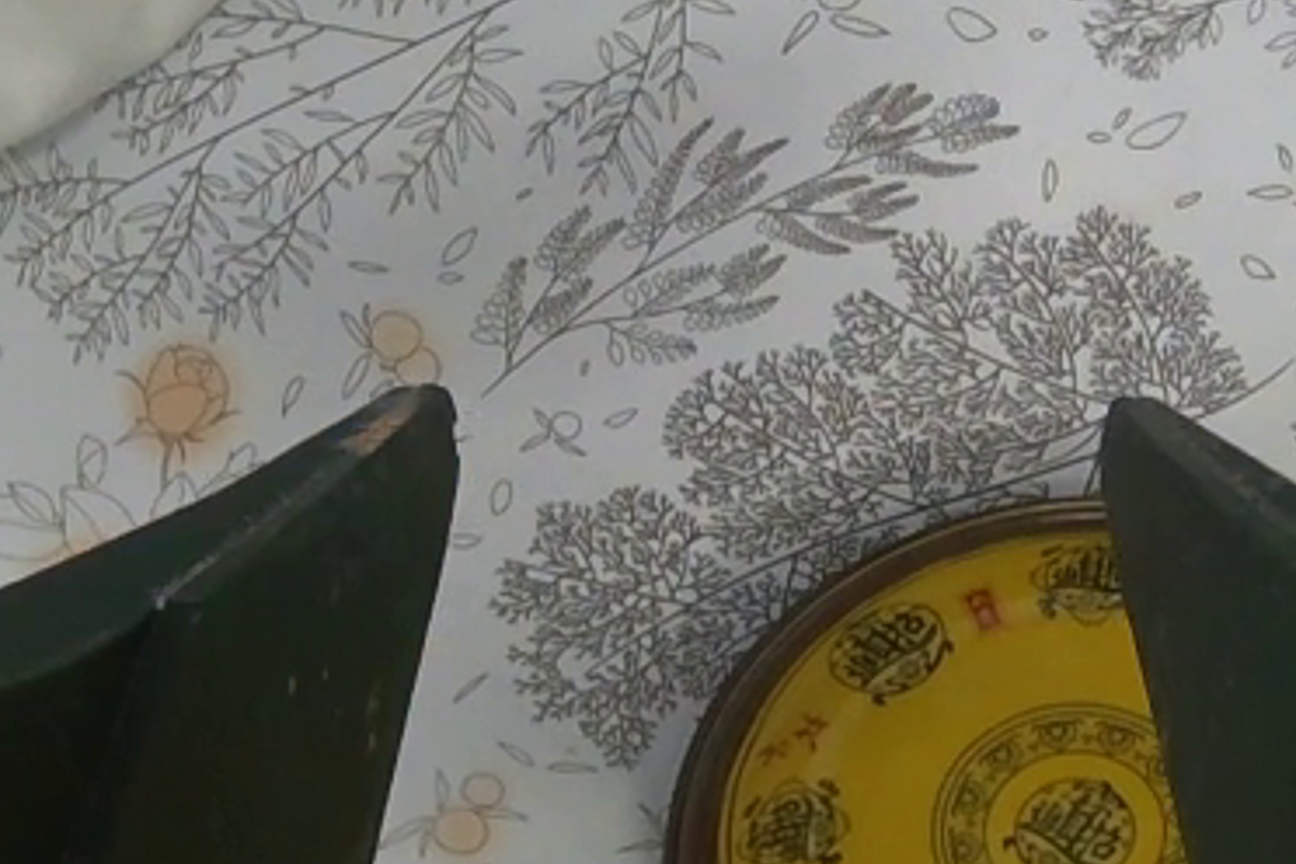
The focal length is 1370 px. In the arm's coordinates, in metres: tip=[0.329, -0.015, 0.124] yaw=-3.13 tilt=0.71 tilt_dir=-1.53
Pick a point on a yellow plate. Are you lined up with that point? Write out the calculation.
Yellow plate: pixel (991, 841)
Going straight down, the gripper lands at: (796, 261)
Offset right in the picture ≈ 0.039 m
Offset up in the picture ≈ -0.112 m
Picture right, in the arm's axes = (cos(yaw), sin(yaw)) = (cos(-3.13), sin(-3.13)) = (-1.000, -0.012)
Picture up, in the arm's axes = (-sin(yaw), cos(yaw)) = (0.012, -1.000)
Move = offset right × picture right + offset up × picture up = 0.039 × (-1.000, -0.012) + (-0.112) × (0.012, -1.000) = (-0.040, 0.112) m
New position = tip + move = (0.329, -0.015) + (-0.040, 0.112) = (0.289, 0.097) m
Distance to move = √((-0.040)² + 0.112²) = 0.119 m
Lined up (within 0.02 m)? 0.119 ≥ 0.02, so no
